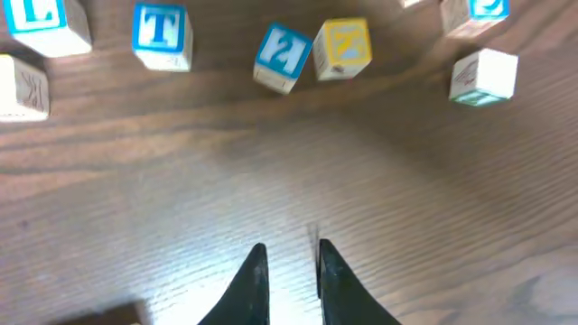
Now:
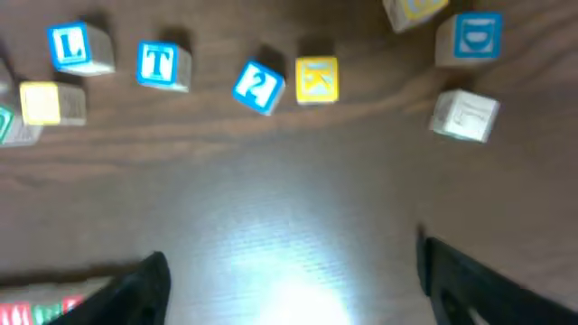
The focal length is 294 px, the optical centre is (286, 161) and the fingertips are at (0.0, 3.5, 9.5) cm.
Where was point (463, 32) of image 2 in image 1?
out of view
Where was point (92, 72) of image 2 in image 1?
[59, 52]
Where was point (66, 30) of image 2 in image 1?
out of view
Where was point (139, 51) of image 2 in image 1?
[134, 15]
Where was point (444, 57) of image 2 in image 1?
[455, 26]
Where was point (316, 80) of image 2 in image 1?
[347, 43]
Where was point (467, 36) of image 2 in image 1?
out of view
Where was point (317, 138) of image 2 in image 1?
[344, 115]
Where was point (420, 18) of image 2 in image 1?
out of view
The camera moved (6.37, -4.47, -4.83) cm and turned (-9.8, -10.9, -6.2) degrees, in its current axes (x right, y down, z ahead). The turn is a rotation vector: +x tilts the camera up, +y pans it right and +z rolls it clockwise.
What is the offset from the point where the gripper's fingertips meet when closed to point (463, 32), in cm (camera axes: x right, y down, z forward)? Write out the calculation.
Match in image 1: out of view, so can't triangulate
Depth: about 21.0 cm
Right of the camera: about 12.8 cm
Down from the camera: about -9.3 cm
Offset = (right, down, depth) - fingertips = (12.8, -9.3, 21.0) - (0.0, 3.5, 9.5) = (12.8, -12.8, 11.5) cm
Between the fingers? no
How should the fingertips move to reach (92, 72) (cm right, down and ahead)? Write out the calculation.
Match in image 1: (59, 52)
Lens distortion: small
With the camera's turn undone = (59, 52) rotated by (9.8, 10.9, 6.2) degrees = (138, -14)
Parallax in y = -14 - 72 = -86 px
Pixels from centre = -14 - 161 = -175 px
Depth = (focal length * move down - pixels from centre * move ahead) / parallax = (294 * (-4.47) - (-175) * (-4.83)) / (-86) = (-1314.18 - 845.25) / (-86) = -2159.43 / (-86) = 25.1 cm
Right of the camera = (x - centre x) * depth / focal length = (92 - 286) * 25.1 / 294 = -16.6 cm
Down from the camera = (y - centre y) * depth / focal length = (72 - 161) * 25.1 / 294 = -7.6 cm
Offset = (right, down, depth) - fingertips = (-16.6, -7.6, 25.1) - (0.0, 3.5, 9.5) = (-16.6, -11.1, 15.6) cm
Between the fingers? no
